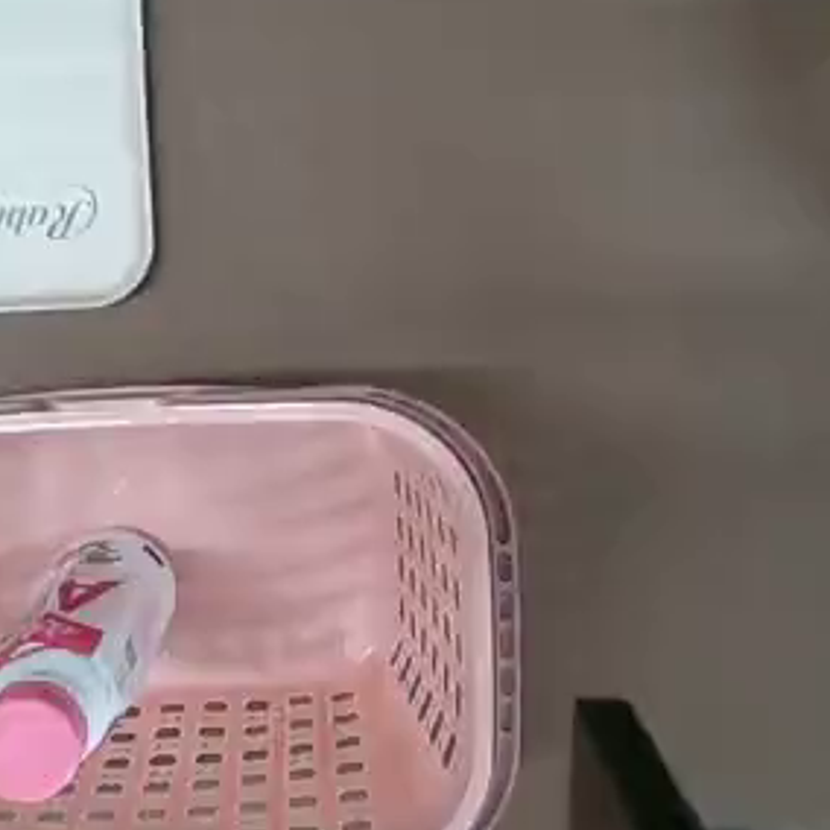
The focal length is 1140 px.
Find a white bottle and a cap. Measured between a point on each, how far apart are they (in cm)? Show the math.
White bottle: pixel (71, 667), depth ≈ 42.4 cm
Cap: pixel (30, 732), depth ≈ 39.7 cm
Gap in the image plane ≈ 1.7 cm
Depth gap = 42.4 - 39.7 = 2.7 cm
Total distance = √(gap in the image plane² + depth gap²) = √(1.7² + 2.7²) = 3.2 cm
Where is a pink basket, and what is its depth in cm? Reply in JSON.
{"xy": [317, 740], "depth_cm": 54.2}
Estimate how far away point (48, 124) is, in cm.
57.7
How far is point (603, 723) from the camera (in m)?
0.130
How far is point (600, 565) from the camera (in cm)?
60.5
